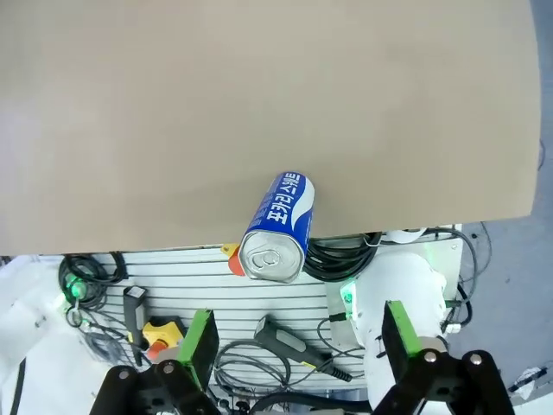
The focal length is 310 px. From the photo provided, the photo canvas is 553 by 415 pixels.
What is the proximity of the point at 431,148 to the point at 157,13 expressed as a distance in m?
0.315

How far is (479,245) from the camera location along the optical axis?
3.953 ft

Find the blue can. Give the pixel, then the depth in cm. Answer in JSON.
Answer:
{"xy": [279, 226], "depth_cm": 22.3}

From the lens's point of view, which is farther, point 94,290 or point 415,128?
point 94,290

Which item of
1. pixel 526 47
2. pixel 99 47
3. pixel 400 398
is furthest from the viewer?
pixel 99 47

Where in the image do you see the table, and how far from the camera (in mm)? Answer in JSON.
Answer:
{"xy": [259, 103], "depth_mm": 292}

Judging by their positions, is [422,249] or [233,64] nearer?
[233,64]

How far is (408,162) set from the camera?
0.296 meters

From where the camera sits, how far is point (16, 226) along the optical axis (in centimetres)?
44.6

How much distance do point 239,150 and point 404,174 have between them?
17.2cm

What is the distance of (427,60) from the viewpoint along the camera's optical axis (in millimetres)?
246

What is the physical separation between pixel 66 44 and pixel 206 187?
0.267 meters

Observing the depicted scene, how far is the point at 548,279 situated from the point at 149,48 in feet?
6.150

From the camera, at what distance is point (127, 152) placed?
33.9cm

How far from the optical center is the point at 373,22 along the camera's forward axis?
0.239 metres

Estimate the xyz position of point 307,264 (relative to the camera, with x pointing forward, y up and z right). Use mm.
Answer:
(470, -74, 40)

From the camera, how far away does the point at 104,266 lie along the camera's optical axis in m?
0.604

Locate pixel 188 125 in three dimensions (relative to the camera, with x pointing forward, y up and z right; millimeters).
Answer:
(313, 95, -97)

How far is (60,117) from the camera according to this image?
33.0 cm
